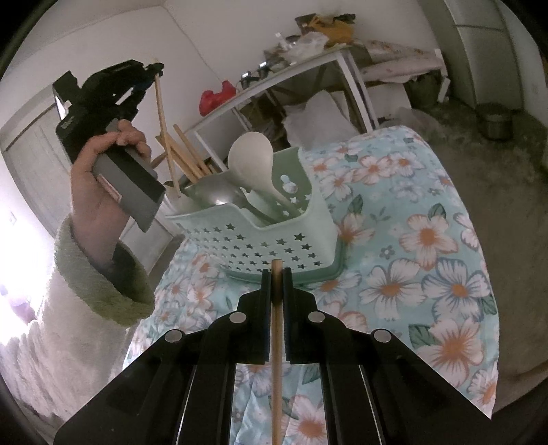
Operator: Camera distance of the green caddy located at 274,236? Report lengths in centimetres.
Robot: about 19.1 cm
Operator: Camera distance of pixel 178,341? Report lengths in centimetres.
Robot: about 6.2 cm
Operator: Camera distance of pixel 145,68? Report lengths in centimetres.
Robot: about 16.0 cm
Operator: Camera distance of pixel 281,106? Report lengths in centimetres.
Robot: about 189.1 cm
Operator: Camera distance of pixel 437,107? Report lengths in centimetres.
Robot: about 121.4 cm
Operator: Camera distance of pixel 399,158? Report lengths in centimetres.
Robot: about 28.8 cm
